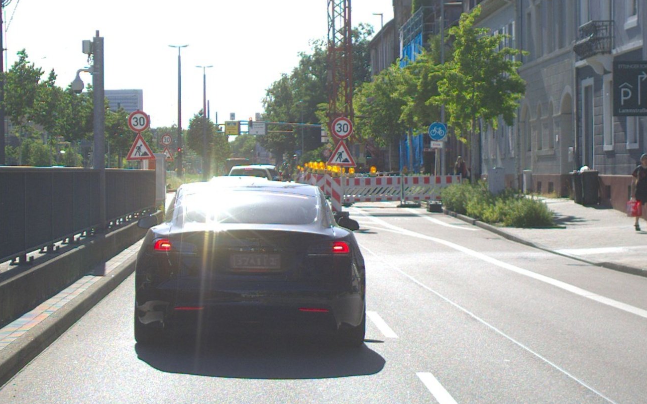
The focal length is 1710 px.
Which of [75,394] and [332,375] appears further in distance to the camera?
[332,375]

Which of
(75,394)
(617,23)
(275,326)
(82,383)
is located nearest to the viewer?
(75,394)

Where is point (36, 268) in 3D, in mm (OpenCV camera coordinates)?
(-2846, 654, 16814)

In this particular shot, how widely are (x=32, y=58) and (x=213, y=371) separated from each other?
190 feet

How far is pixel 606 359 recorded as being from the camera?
14432 millimetres

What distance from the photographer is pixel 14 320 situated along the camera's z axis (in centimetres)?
1438

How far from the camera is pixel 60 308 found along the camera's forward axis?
16511 mm

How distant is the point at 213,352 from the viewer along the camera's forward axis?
14.3m

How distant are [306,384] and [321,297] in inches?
53.4

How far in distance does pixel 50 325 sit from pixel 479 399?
15.4 ft

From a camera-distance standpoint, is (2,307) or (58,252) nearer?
(2,307)

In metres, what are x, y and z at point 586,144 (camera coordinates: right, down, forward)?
(9.35, -2.03, 61.01)

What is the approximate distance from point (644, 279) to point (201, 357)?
47.0ft

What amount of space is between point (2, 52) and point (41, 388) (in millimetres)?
48746

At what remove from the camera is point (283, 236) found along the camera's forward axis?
1356cm

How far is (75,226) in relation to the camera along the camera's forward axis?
21.0 m

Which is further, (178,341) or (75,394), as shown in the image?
(178,341)

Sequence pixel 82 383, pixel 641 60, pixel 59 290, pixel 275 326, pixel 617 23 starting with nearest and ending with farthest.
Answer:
pixel 82 383 → pixel 275 326 → pixel 59 290 → pixel 641 60 → pixel 617 23

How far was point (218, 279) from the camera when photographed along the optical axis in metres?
13.5

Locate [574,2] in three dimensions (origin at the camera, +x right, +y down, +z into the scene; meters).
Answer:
(8.97, -7.09, 61.27)

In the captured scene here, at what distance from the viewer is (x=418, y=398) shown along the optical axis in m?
11.6

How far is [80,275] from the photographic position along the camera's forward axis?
19.7m

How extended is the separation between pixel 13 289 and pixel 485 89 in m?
42.2
